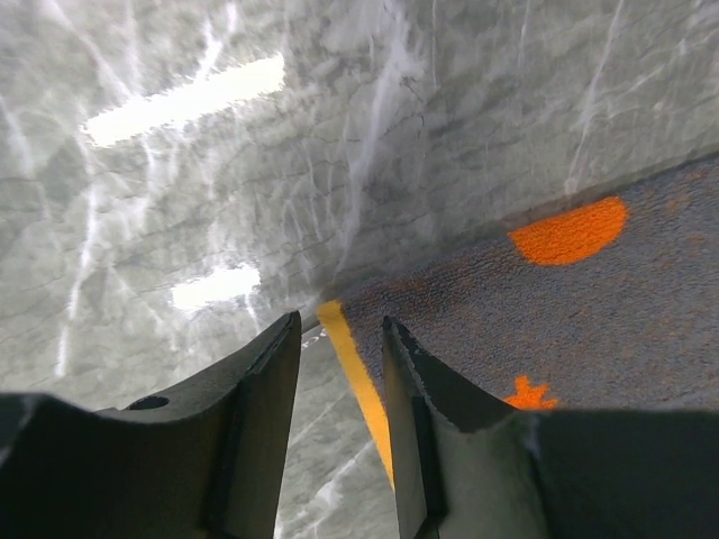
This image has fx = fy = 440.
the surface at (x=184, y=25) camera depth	5 in
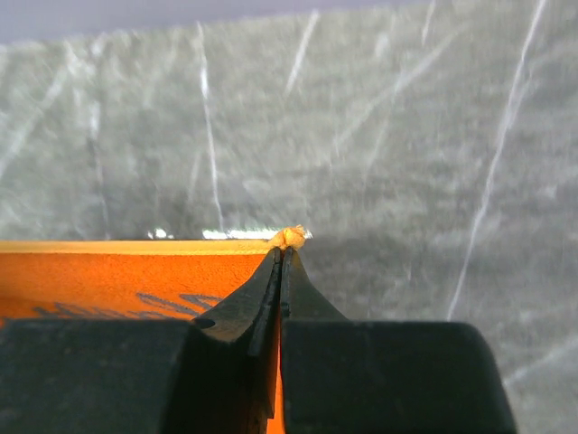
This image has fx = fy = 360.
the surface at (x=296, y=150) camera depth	10 in
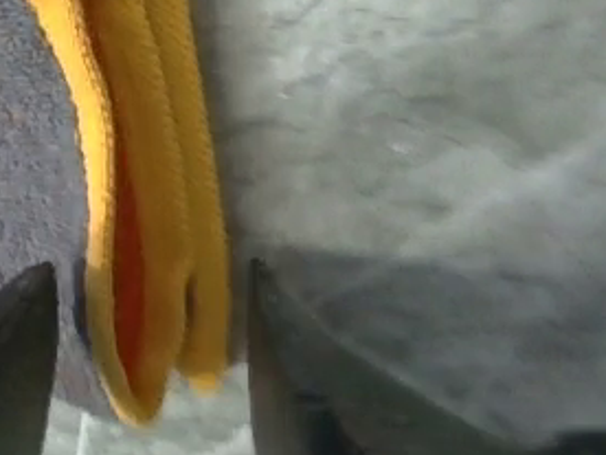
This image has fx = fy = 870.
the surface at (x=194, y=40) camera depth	6 in
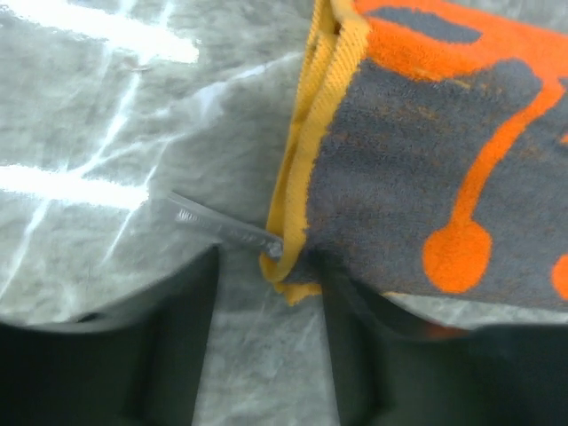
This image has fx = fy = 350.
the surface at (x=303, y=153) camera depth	5 in
